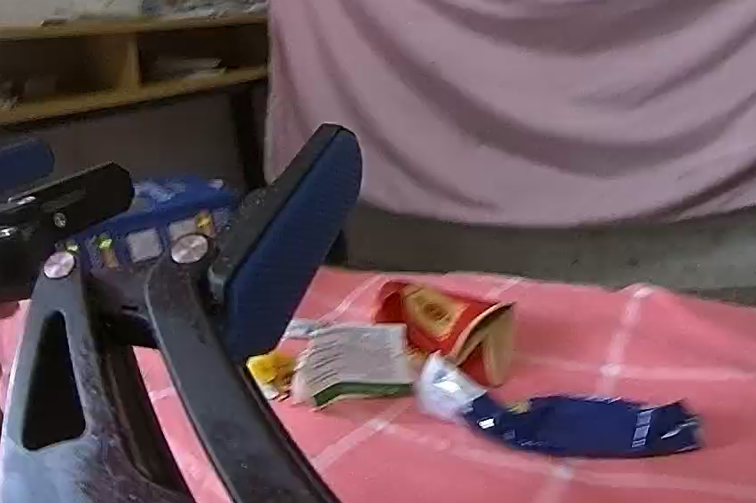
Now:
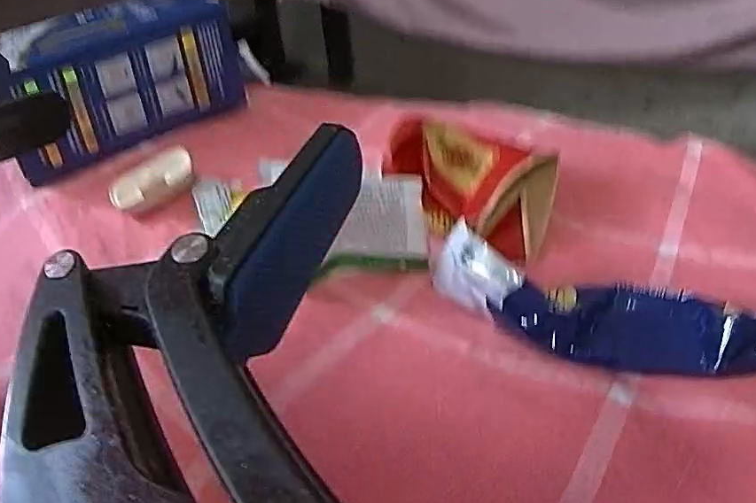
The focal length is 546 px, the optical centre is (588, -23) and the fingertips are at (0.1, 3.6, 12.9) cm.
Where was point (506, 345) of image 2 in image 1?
[472, 442]
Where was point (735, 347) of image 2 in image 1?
[654, 433]
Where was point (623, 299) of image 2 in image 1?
[564, 403]
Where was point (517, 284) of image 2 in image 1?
[478, 395]
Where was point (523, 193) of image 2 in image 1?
[487, 335]
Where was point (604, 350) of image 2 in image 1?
[550, 440]
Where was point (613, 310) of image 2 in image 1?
[557, 411]
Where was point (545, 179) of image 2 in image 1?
[504, 323]
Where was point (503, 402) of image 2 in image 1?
[468, 478]
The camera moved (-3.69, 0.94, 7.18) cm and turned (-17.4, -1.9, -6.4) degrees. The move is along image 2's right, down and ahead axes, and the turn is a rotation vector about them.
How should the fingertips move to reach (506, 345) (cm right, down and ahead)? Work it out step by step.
Match in image 1: (472, 442)
Lens distortion: too large to triangulate
Depth ~ 17.2 cm
Right of the camera ~ -3.1 cm
Down from the camera ~ 14.1 cm
From the fingertips = (right, down, depth) - fingertips = (-3.1, 14.1, 17.2) - (0.1, 3.6, 12.9) = (-3.2, 10.5, 4.3) cm
Between the fingers? no
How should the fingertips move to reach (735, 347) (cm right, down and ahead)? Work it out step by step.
Match in image 1: (654, 433)
Lens distortion: too large to triangulate
Depth ~ 15.9 cm
Right of the camera ~ 5.3 cm
Down from the camera ~ 13.5 cm
From the fingertips = (right, down, depth) - fingertips = (5.3, 13.5, 15.9) - (0.1, 3.6, 12.9) = (5.2, 9.9, 3.0) cm
Between the fingers? no
